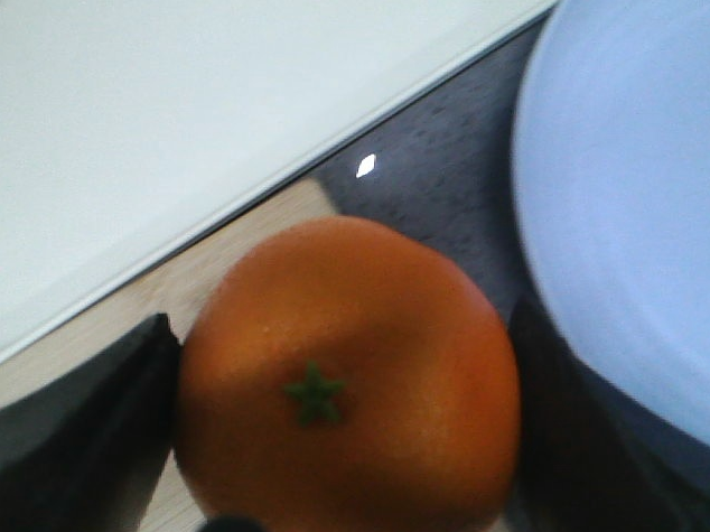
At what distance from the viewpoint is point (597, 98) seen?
0.652ft

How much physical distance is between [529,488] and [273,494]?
45 millimetres

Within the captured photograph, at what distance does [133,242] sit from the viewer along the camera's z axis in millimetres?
200

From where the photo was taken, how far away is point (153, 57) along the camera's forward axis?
21.9cm

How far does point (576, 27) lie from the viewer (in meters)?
0.187

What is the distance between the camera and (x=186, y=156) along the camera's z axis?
208 mm

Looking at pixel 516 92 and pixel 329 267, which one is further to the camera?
pixel 516 92

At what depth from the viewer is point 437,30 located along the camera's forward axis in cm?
21.4

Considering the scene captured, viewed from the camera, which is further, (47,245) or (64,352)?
(47,245)

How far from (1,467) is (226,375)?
0.115 feet

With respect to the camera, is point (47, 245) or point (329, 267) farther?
point (47, 245)

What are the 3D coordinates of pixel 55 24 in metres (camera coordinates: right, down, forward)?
(-0.123, -0.100, 0.224)

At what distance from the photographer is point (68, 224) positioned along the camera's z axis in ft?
0.669

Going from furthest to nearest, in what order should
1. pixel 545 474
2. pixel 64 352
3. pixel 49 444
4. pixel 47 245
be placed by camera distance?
pixel 47 245, pixel 64 352, pixel 545 474, pixel 49 444

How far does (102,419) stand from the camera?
0.271ft

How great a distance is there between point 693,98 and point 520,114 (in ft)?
0.259

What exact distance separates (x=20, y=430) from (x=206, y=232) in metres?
0.123

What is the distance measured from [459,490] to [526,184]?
0.113m

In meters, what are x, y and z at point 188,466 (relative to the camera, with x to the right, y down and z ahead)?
(-0.029, 0.035, 0.097)

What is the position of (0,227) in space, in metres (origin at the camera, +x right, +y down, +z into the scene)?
(-0.131, -0.014, 0.205)

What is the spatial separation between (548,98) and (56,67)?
0.190m

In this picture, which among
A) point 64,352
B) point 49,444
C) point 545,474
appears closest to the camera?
point 49,444

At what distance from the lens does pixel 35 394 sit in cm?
7.7
